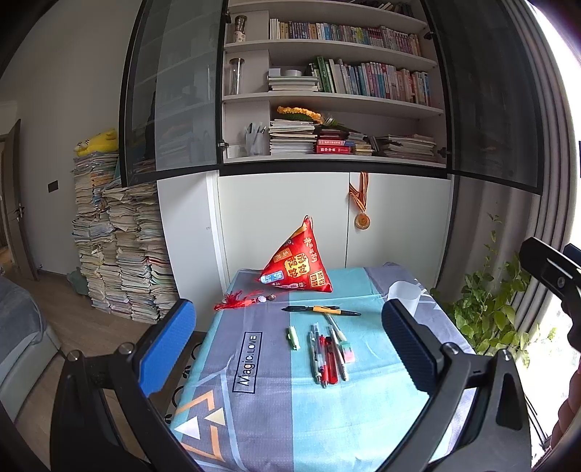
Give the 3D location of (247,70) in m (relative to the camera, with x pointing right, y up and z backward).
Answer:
(-0.193, 0.724, -0.757)

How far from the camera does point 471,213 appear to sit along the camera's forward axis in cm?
79.1

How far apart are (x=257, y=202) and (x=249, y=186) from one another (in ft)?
0.23

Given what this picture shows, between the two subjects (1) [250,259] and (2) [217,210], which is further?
(1) [250,259]

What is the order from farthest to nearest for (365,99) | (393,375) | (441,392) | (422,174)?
1. (422,174)
2. (365,99)
3. (393,375)
4. (441,392)

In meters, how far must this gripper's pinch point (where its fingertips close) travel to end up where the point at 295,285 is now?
0.47

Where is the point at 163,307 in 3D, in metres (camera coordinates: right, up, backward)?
(-0.718, -0.397, -1.062)

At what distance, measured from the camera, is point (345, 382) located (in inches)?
12.75

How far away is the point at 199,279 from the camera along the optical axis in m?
0.91

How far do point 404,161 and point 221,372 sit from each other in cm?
97.3

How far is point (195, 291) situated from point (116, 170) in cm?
86.6

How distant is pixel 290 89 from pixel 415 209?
74.3 cm

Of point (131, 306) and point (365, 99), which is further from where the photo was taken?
point (131, 306)

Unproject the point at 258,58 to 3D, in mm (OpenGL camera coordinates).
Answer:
(-146, 786, -738)

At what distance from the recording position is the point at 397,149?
3.007 feet

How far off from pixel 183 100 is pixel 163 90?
0.382 ft

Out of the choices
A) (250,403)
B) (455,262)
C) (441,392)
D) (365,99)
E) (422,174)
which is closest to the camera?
(441,392)

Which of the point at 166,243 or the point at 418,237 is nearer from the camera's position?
the point at 166,243

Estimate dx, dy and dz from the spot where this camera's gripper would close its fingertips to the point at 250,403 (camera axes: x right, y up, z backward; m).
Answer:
(-0.067, -0.237, -0.155)

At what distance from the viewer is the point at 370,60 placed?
0.79 m

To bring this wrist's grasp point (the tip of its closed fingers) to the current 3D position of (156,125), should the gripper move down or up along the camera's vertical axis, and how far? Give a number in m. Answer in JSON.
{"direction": "up", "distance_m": 0.306}

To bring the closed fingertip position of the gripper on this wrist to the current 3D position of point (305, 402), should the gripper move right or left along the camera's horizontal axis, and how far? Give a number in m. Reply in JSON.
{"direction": "right", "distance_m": 0.023}

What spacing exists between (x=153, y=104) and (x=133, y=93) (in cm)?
8.4

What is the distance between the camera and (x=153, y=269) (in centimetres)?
101.0

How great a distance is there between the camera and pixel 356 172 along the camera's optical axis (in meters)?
0.83

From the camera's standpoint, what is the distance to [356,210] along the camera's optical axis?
88.2cm

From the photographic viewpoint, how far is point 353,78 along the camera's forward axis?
0.83 m
